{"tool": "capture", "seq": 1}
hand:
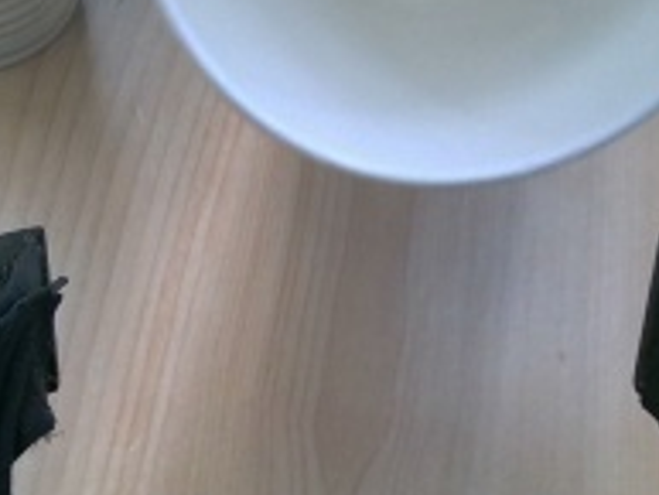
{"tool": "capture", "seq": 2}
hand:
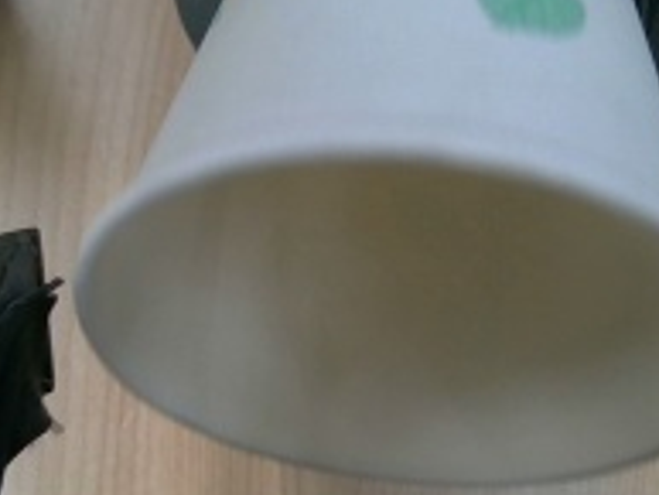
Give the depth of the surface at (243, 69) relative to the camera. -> 0.075 m.
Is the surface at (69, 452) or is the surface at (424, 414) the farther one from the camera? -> The surface at (69, 452).
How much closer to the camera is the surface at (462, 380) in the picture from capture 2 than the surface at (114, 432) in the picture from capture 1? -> 0.080 m.
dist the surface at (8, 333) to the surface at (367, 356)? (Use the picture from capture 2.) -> 0.054 m.
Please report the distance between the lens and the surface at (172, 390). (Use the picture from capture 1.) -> 0.199 m.
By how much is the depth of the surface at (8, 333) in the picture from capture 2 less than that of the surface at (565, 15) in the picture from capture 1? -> 0.036 m.
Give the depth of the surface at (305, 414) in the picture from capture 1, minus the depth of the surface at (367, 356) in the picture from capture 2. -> 0.092 m.
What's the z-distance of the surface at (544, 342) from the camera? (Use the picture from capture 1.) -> 0.233 m.
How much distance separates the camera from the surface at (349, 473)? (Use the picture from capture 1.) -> 0.204 m.
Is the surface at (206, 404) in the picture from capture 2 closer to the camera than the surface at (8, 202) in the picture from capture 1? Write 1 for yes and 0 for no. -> 1
